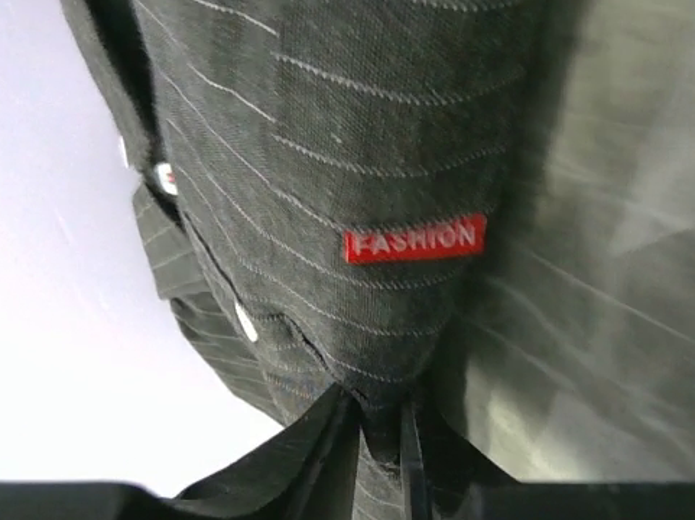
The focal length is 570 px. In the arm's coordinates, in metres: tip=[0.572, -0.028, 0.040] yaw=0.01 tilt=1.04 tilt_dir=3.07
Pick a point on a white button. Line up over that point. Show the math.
White button: at (249, 328)
Spot straight below the gripper: (441, 359)
Offset right in the image: about -0.040 m
Offset up in the image: about -0.003 m
Image right, in the arm's axes = (cos(yaw), sin(yaw)) = (cos(0.01), sin(0.01)) = (1.000, 0.010)
Image up, in the arm's axes = (-sin(yaw), cos(yaw)) = (-0.010, 1.000)
Move = offset right * image right + offset up * image up = -0.040 * (1.000, 0.010) + (-0.003) * (-0.010, 1.000) = (-0.040, -0.003) m
Goal = tip + move = (0.572, -0.028) + (-0.040, -0.003) = (0.532, -0.031) m
Distance to move = sqrt((-0.040)^2 + (-0.003)^2) = 0.040 m
Lined up to begin with (within 0.02 m)? 0.040 >= 0.02, so no
